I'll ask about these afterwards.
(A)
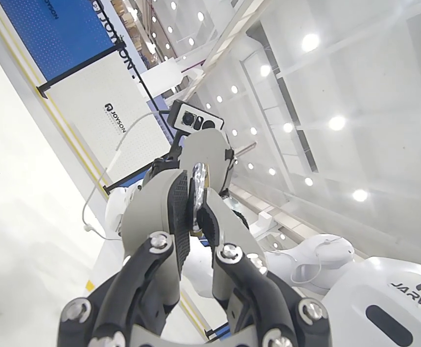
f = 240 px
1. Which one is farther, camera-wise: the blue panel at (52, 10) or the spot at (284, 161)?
The spot at (284, 161).
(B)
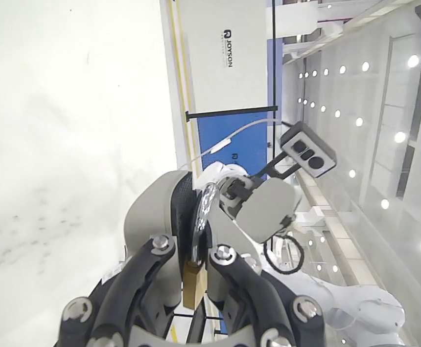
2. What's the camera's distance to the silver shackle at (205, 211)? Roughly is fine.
About 0.1 metres.
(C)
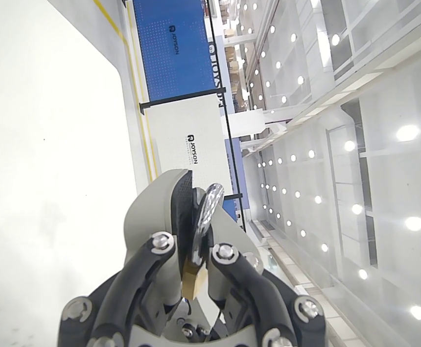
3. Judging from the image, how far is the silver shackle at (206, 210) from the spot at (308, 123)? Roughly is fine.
Best guess: 6.8 metres.
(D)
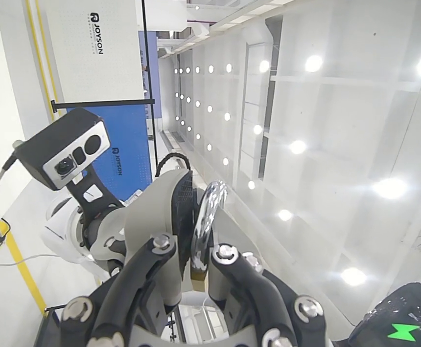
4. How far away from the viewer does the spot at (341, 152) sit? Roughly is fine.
The spot at (341, 152) sits about 4.5 metres away.
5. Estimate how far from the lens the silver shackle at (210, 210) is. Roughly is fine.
Estimated at 0.1 metres.
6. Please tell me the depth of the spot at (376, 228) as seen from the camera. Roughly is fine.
Close to 4.1 metres.
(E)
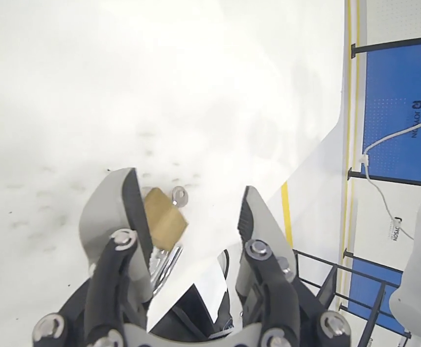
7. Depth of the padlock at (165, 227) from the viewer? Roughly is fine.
It's about 0.2 metres away.
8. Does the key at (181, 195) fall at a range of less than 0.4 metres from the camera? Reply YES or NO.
YES.
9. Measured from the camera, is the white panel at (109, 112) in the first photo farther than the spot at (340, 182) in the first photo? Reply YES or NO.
NO.
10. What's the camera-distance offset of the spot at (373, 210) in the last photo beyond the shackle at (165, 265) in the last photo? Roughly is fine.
The spot at (373, 210) in the last photo is farther by 3.0 metres.
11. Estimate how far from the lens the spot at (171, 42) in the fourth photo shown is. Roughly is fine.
About 7.0 metres from the camera.
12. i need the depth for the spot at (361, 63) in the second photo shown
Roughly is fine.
Roughly 5.5 metres.
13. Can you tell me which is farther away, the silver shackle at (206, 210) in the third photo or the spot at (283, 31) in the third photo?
The spot at (283, 31) in the third photo is further.
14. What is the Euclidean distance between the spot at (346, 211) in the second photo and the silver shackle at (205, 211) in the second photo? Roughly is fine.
Around 7.1 metres.
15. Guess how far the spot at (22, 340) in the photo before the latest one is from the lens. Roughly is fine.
It's about 1.4 metres away.
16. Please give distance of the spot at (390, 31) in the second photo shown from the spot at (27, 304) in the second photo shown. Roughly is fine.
My estimate is 6.5 metres.
